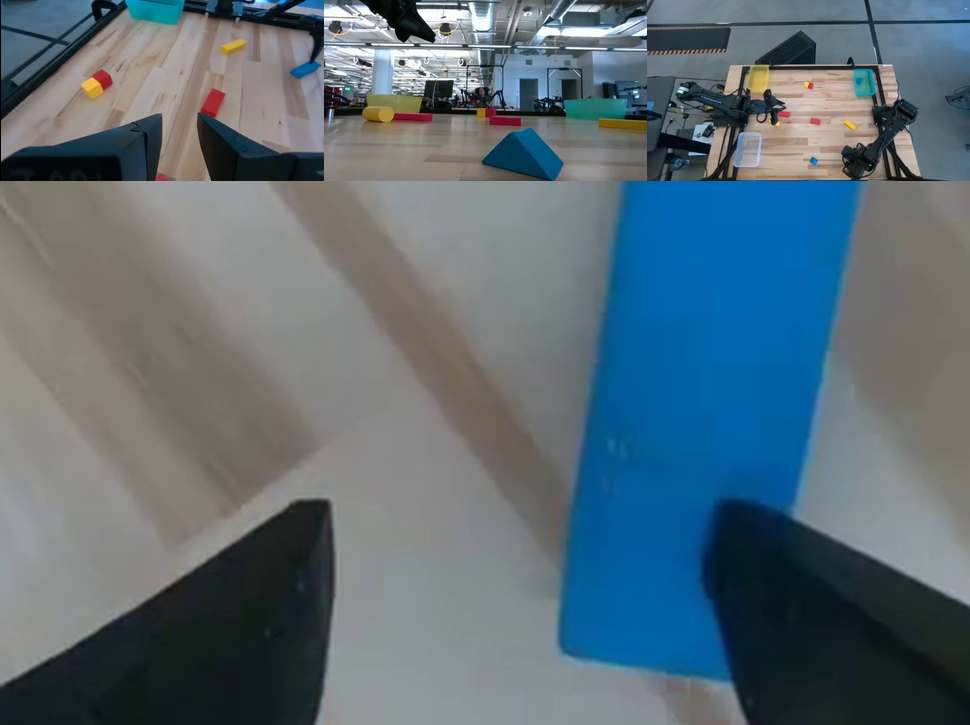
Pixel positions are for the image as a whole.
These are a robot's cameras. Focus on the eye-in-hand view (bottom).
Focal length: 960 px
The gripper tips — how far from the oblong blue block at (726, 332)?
From the end effector fingertips to the oblong blue block at (726, 332) it is 0.03 m.
